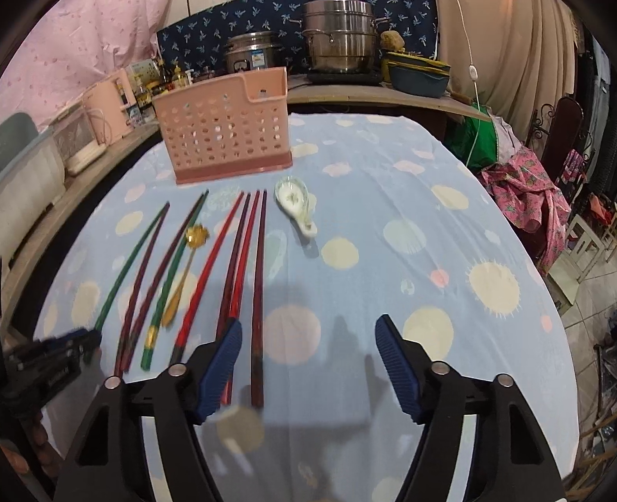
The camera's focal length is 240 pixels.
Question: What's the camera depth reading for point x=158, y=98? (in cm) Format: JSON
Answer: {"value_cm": 23.2}

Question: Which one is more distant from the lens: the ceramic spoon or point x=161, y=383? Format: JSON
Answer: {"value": "ceramic spoon"}

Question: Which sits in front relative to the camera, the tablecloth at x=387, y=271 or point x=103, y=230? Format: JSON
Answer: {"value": "tablecloth at x=387, y=271"}

